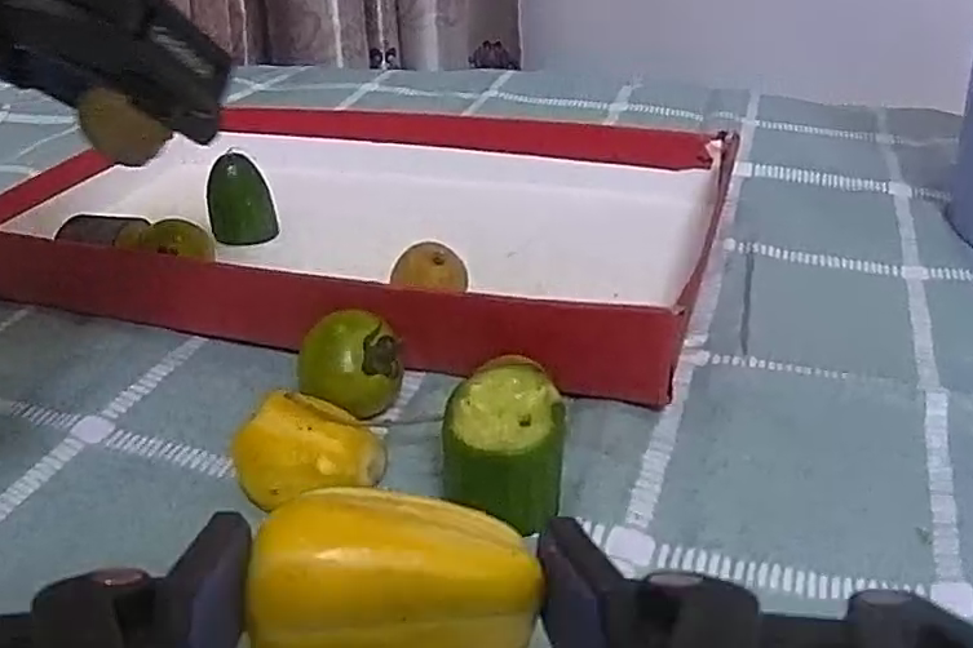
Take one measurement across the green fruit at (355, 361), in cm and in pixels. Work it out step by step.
Real span ≈ 3.3 cm
Edge pixels: (305, 338), (400, 382)
Span in pixels = √((400 - 305)² + (382 - 338)²) = 105 px
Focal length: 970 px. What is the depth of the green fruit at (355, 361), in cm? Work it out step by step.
Depth = focal length · real span / span in pixels = 970 · 3.3 / 105 = 30.5 cm
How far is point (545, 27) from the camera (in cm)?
141.2
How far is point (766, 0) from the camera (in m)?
1.18
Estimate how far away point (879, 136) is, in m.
0.56
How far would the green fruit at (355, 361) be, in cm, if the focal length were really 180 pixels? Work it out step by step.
Depth = focal length · real span / span in pixels = 180 · 3.3 / 105 = 5.7 cm
